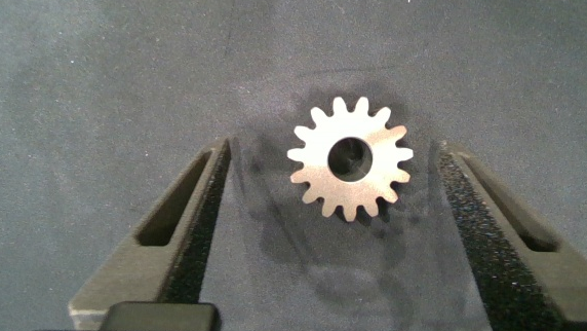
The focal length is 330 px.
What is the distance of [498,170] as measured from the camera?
0.441 ft

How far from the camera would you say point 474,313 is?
14.4cm

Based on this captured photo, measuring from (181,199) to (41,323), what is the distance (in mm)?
112

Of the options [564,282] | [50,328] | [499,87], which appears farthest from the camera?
[50,328]

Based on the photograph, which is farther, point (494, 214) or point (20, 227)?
point (20, 227)

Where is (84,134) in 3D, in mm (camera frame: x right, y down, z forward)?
(-85, -13, 137)

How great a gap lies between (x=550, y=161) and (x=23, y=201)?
221 millimetres

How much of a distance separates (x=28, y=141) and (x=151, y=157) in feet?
0.17

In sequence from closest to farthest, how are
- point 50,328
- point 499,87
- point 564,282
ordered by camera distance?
1. point 564,282
2. point 499,87
3. point 50,328

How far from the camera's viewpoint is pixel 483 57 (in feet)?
0.42

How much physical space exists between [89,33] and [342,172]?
11.3 cm

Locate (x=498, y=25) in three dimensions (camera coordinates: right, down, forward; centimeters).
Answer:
(8.1, -5.5, 12.6)

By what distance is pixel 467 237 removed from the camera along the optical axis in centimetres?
9.7

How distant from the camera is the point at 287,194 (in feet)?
0.46

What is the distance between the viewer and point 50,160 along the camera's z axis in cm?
14.0

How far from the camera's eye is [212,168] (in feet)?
0.34

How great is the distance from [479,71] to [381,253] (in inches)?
3.33

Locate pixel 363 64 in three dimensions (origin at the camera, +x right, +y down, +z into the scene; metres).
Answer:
(0.028, -0.040, 0.130)

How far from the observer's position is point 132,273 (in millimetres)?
70

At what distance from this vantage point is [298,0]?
0.13 meters

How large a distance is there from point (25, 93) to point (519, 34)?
0.20m

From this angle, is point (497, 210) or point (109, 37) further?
point (109, 37)

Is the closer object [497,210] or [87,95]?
[497,210]
